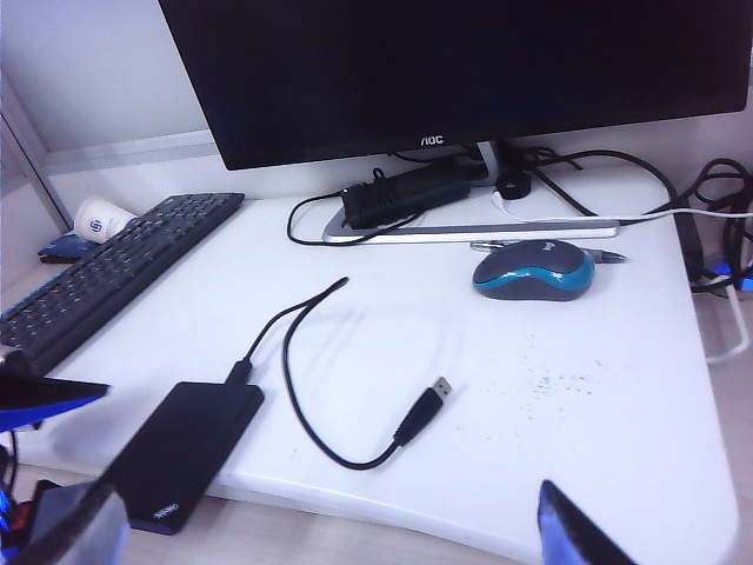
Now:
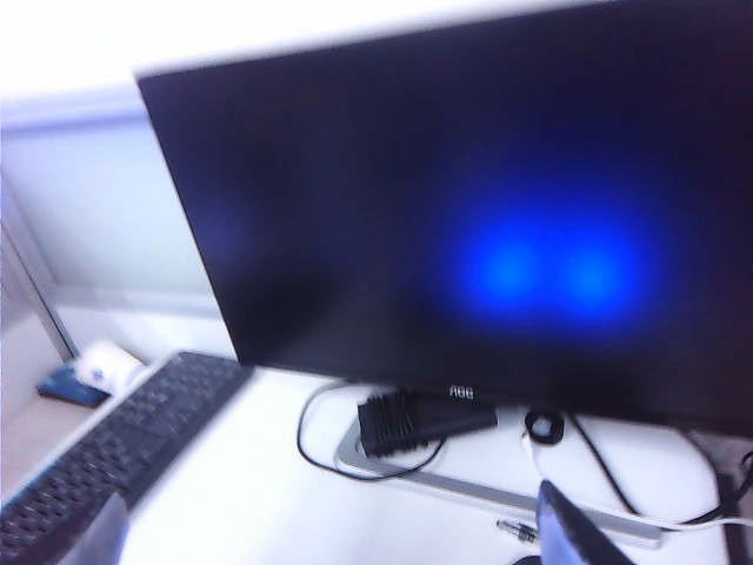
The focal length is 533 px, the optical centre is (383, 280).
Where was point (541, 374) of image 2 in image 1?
[501, 93]
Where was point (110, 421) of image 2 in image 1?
[108, 244]
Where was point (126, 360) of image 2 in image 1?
[121, 214]
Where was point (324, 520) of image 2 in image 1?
[315, 271]
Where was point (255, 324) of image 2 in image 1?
[237, 114]
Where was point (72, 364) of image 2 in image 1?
[68, 233]
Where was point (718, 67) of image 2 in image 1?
out of view
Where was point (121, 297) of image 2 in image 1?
[112, 152]
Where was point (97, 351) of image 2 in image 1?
[92, 205]
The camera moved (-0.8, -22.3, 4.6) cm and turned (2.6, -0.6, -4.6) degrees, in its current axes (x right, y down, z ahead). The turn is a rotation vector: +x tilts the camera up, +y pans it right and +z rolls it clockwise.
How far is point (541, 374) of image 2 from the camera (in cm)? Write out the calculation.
Match in image 1: (501, 93)
Lens distortion: small
Corrected for the turn = (501, 93) rotated by (-2.6, 0.6, 4.6) degrees = (519, 129)
Disparity in y = 129 - 374 = -245 px
Pixels from centre = 129 - 280 = -151 px
Depth = (focal length * move down - pixels from centre * move ahead) / disparity = (533 * (-22.3) - (-151) * 4.6) / (-245) = (-11885.9 - (-694.6)) / (-245) = -11191.3 / (-245) = 45.7 cm
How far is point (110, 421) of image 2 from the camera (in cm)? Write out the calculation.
Match in image 1: (108, 244)
Lens distortion: small
Corrected for the turn = (108, 244) rotated by (-2.6, 0.6, 4.6) degrees = (119, 247)
Disparity in y = 247 - 421 = -174 px
Pixels from centre = 247 - 280 = -33 px
Depth = (focal length * move down - pixels from centre * move ahead) / disparity = (533 * (-22.3) - (-33) * 4.6) / (-174) = (-11885.9 - (-151.8)) / (-174) = -11734.1 / (-174) = 67.4 cm
